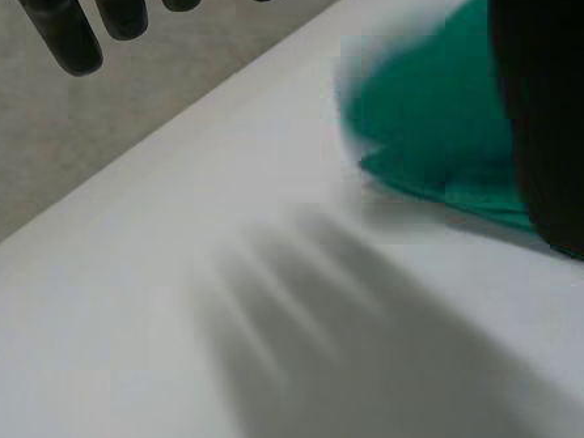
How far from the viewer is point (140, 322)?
0.335 m

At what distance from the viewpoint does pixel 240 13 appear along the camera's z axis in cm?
71.4

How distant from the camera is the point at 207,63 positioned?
72.7 cm

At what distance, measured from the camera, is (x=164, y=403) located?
0.870ft

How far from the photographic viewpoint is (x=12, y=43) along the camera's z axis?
58.8cm

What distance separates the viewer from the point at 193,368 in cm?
27.5

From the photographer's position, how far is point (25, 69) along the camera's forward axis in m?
0.610

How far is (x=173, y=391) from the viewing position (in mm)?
268

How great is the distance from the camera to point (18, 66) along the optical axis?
1.978 feet
